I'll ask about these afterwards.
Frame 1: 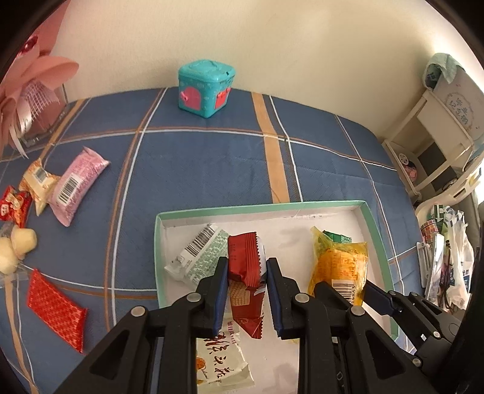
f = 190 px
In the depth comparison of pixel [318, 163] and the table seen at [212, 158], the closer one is the table seen at [212, 158].
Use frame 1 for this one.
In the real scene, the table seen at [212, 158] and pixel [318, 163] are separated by 17.8 cm, point to point.
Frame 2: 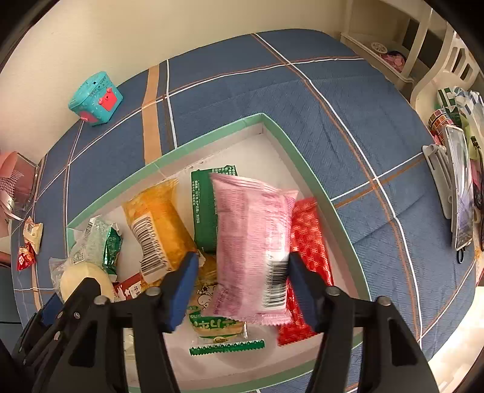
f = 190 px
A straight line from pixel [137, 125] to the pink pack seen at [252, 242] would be 24.2 cm long.
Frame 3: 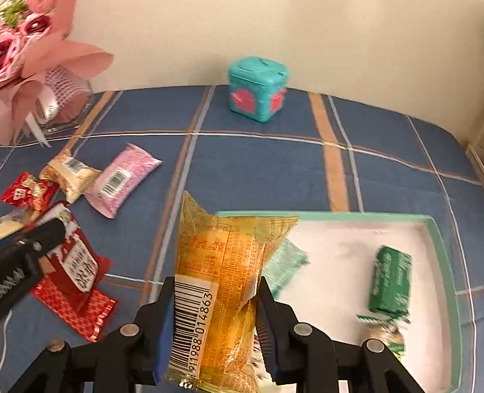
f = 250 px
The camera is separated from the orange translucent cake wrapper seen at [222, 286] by 9.7 cm.
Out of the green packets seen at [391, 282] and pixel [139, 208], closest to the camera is the green packets seen at [391, 282].
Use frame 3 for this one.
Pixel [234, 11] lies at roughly 34.5 cm from the camera.
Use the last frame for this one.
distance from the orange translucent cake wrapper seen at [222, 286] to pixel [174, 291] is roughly 2.1 cm
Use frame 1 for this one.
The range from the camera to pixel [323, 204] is 23.0 cm.
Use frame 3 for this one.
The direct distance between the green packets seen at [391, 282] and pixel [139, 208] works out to 30.3 cm.
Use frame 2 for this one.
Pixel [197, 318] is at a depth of 12.9 cm.
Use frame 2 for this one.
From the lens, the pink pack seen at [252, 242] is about 10.9 cm away.
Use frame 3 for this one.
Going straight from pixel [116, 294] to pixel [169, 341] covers 18.6 cm.
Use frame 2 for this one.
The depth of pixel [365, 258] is 14.4 cm.
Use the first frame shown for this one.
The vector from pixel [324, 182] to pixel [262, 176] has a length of 10.6 cm.
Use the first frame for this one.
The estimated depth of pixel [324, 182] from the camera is 27.9 cm.
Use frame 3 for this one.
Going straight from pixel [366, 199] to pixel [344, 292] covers 13.5 cm.
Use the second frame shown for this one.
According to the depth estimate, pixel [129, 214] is 13.8 cm from the camera.
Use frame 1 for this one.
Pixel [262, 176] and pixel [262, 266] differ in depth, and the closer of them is pixel [262, 266].
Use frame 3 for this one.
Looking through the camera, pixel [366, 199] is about 30.7 cm away.
